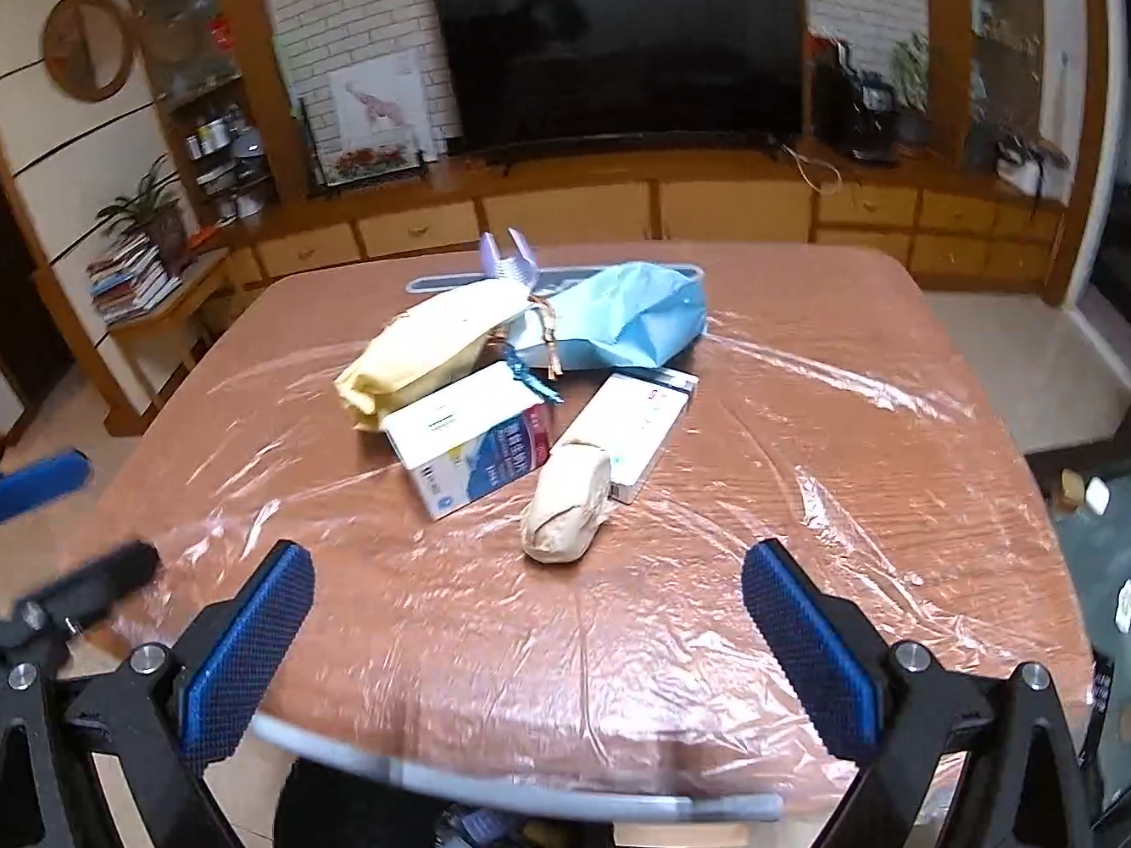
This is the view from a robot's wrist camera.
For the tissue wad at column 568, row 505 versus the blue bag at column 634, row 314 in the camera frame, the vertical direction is down.
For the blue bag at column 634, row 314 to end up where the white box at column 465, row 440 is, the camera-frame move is 3.7 inches left, 2.8 inches down and 1.8 inches back.
